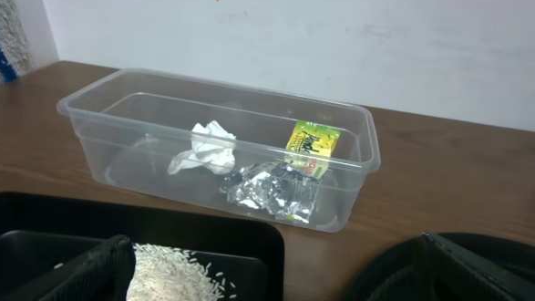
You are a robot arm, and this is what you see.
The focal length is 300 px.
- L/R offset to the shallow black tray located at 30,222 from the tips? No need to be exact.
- Left 23 centimetres
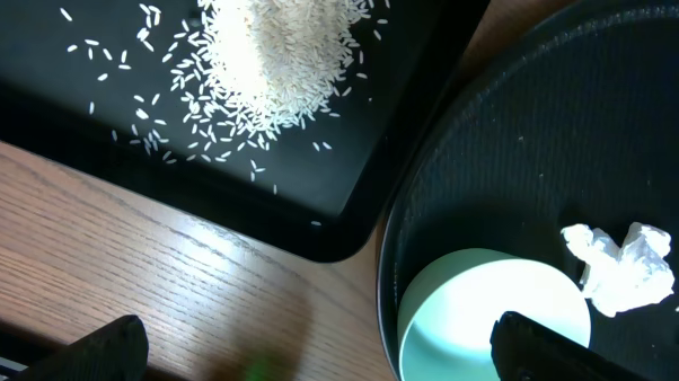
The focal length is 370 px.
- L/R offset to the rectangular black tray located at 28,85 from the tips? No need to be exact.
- Left 17 centimetres
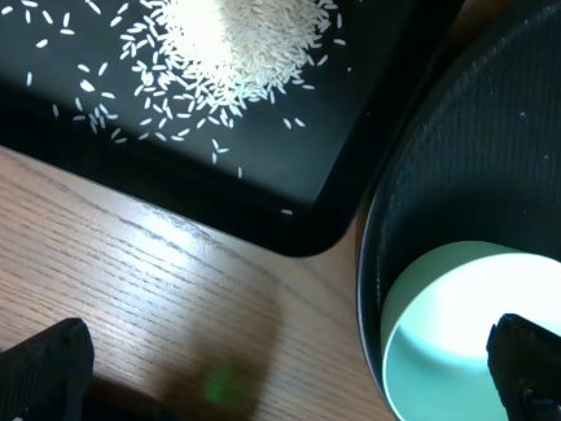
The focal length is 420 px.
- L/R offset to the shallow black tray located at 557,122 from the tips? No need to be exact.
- Right 15 centimetres
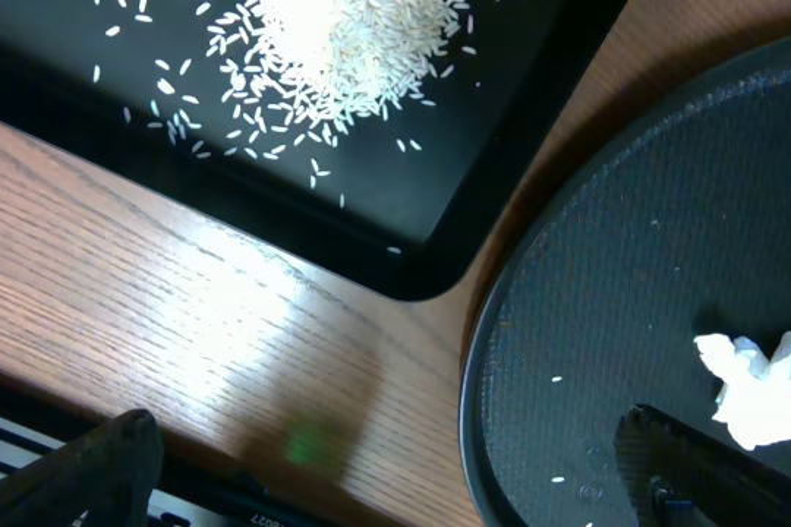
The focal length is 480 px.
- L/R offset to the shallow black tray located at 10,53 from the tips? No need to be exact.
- Left 16 centimetres
